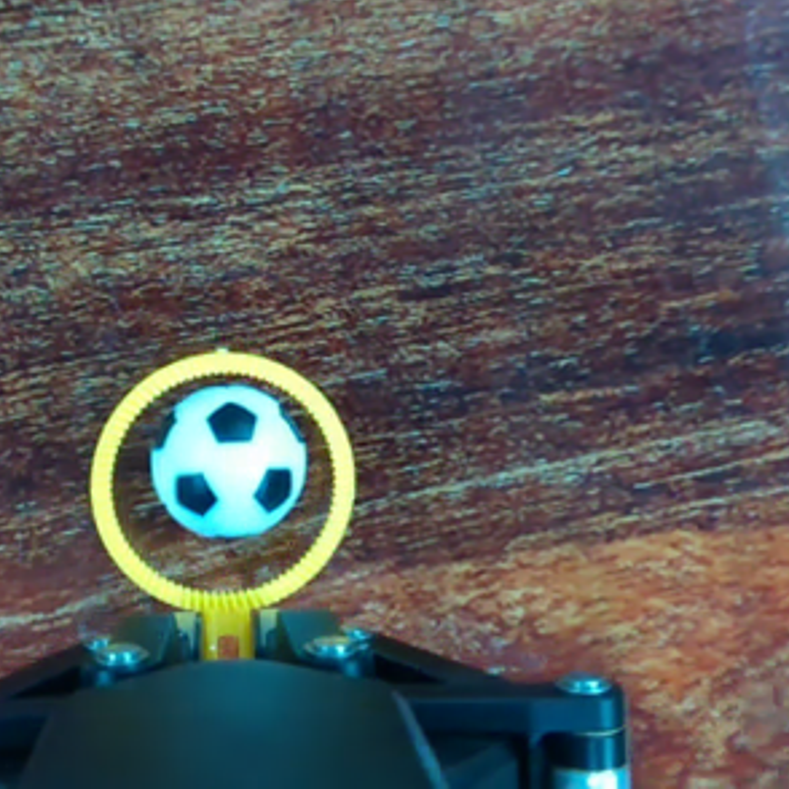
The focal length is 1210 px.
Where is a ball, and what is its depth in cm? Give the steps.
Pixel: (229, 457)
Edge pixels: (151, 460), (307, 460)
Apparent size = 307 - 151 = 156 px
Real size ~ 3.4 cm
Depth = focal length * real size / apparent size = 1210 * 3.4 / 156 = 26.4 cm
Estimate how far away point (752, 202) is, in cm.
29.7
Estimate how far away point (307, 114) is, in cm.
28.9
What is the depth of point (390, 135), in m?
0.291
